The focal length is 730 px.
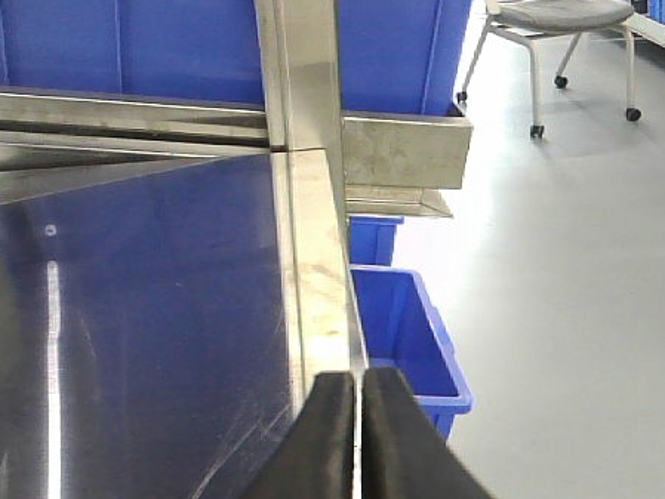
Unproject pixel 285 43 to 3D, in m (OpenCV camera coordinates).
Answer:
(-0.039, -0.168, 0.598)

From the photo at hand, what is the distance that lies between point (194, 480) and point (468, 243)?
6.088 feet

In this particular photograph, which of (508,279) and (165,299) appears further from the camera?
(508,279)

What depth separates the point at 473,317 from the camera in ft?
5.824

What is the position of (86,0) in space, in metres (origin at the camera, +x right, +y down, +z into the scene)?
(-0.220, -0.223, 0.664)

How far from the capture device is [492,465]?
4.442ft

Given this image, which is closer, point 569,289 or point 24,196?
point 24,196

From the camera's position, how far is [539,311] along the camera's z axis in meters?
1.786

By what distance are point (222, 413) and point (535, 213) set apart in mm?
2038

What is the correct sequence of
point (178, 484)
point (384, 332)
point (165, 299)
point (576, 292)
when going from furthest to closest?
point (576, 292), point (384, 332), point (165, 299), point (178, 484)

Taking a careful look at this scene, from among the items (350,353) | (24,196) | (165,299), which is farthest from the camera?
(24,196)

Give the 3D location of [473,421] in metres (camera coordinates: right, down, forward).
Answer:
(0.280, 0.342, 1.459)

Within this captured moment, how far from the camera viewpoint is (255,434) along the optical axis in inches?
12.94

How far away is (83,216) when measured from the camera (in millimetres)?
541

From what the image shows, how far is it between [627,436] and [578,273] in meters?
0.619

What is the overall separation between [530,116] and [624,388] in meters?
1.737

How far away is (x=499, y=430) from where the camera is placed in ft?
4.703

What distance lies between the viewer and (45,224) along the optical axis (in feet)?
1.742

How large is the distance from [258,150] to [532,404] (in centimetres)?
103.8

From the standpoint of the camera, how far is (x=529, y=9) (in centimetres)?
282.6

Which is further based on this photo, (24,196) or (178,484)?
(24,196)

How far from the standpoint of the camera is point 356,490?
4.44 inches

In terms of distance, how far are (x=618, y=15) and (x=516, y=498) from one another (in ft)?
7.043
